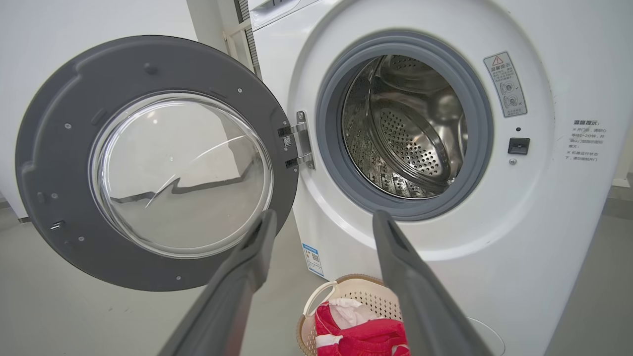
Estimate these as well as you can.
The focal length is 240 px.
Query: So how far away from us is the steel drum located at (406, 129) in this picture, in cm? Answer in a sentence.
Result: The steel drum located at (406, 129) lies at roughly 76.1 cm from the camera.
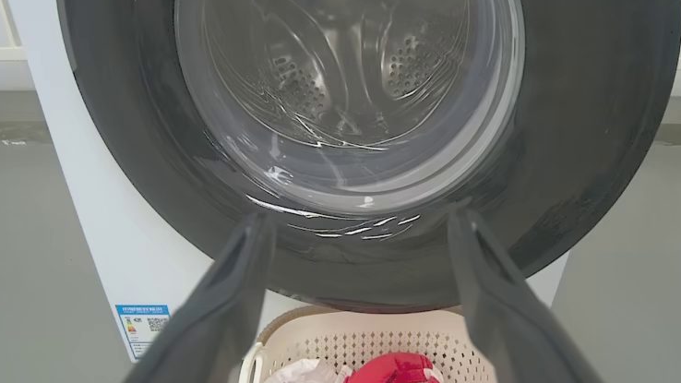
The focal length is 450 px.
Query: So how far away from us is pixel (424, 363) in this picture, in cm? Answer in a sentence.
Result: Pixel (424, 363) lies at roughly 55.7 cm from the camera.
